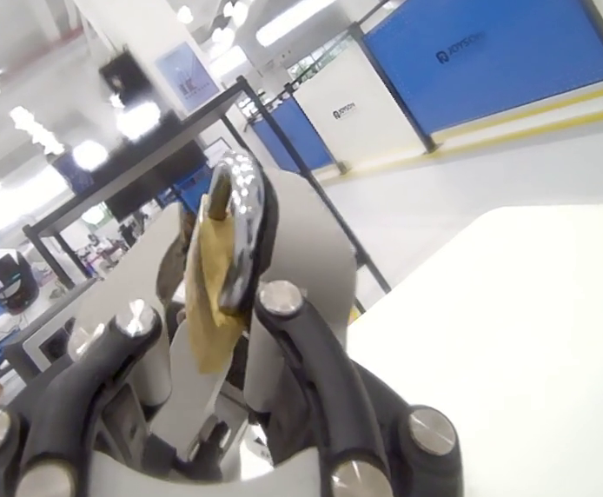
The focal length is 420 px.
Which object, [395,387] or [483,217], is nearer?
[395,387]

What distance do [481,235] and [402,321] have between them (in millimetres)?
178

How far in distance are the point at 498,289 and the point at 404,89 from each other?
2655 millimetres

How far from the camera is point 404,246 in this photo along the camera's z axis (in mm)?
2314

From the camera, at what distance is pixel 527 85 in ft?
7.654

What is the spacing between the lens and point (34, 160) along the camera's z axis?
610.8 centimetres

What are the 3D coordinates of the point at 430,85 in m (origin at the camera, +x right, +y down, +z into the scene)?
(0.829, -1.050, 2.736)

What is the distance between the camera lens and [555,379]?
39.9 cm

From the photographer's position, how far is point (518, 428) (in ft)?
1.245

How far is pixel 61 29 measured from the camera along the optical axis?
17.170ft

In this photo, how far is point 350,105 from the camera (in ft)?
10.981

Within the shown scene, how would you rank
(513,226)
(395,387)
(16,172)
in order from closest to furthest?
(395,387) < (513,226) < (16,172)

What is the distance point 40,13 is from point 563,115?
583.4cm

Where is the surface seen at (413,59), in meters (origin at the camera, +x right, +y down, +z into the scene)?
(0.718, -1.210, 2.689)

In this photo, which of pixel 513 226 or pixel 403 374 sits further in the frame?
pixel 513 226

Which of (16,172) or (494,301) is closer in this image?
(494,301)

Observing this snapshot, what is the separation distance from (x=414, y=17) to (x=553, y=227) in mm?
2352

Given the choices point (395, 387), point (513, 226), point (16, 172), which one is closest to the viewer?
point (395, 387)

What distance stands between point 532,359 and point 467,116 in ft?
8.572

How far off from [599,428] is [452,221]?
197.6cm

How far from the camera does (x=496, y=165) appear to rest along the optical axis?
7.900 feet

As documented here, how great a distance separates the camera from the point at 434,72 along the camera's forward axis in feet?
8.710

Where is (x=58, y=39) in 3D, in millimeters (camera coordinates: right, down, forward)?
(-3556, -3126, 5391)
